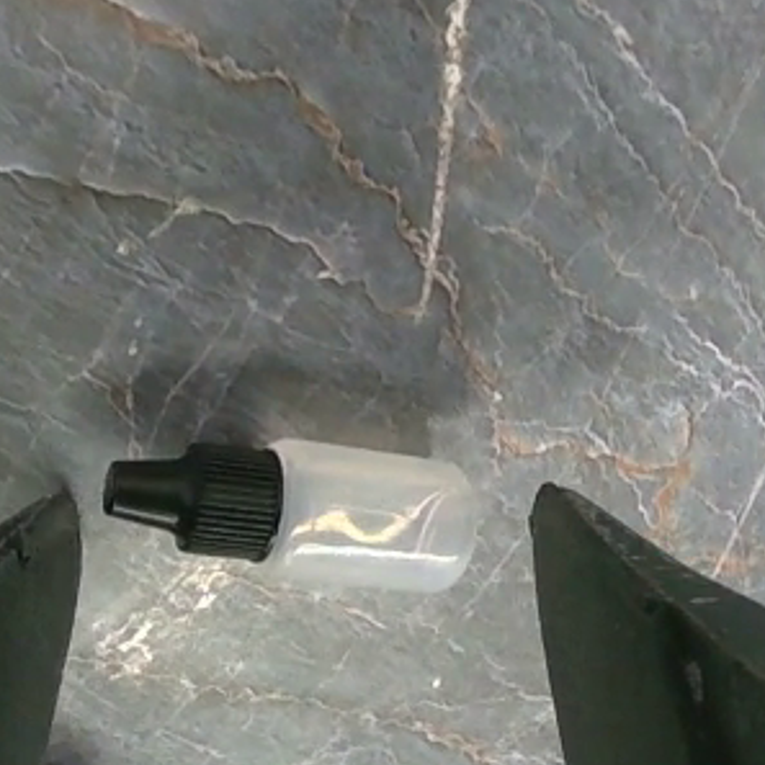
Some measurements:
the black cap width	1.5 centimetres.
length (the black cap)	2.4 centimetres.
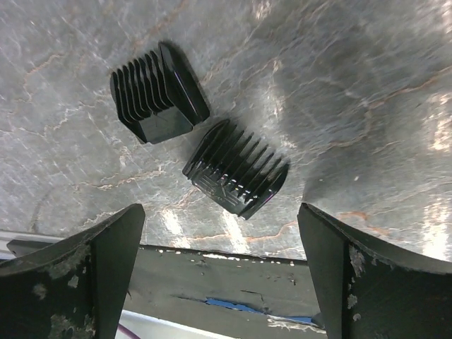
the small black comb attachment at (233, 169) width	4.9 centimetres.
